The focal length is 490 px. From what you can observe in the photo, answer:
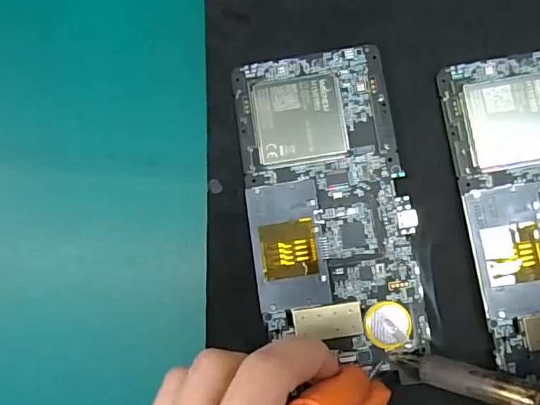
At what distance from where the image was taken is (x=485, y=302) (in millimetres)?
211

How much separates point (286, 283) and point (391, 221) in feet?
0.181

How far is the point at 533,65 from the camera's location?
0.221 metres

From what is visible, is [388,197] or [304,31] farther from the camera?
[304,31]

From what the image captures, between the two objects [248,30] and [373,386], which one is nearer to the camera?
[373,386]

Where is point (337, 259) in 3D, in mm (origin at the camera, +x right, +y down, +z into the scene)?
(31, 26, 220)

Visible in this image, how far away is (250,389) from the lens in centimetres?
15.8

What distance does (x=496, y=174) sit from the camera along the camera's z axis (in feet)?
0.712

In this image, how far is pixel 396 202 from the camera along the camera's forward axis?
0.727 ft

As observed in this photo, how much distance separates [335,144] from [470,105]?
2.56 inches

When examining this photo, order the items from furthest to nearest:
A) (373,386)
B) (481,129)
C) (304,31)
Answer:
(304,31), (481,129), (373,386)

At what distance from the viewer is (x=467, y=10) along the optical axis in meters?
0.231

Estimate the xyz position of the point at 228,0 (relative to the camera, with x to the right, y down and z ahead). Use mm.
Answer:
(-20, -102, 248)

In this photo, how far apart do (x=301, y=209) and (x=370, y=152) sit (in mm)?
42

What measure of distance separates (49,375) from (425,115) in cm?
48.3

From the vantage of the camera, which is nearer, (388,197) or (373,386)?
(373,386)

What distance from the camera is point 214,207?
9.37 inches

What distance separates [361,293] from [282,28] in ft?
0.446

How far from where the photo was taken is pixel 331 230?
22.3 centimetres

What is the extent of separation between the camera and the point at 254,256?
22.2 cm

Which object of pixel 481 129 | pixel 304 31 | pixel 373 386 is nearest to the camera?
pixel 373 386

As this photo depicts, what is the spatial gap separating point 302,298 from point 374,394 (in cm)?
4.9

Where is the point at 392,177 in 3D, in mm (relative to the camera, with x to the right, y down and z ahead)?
(57, -12, 223)
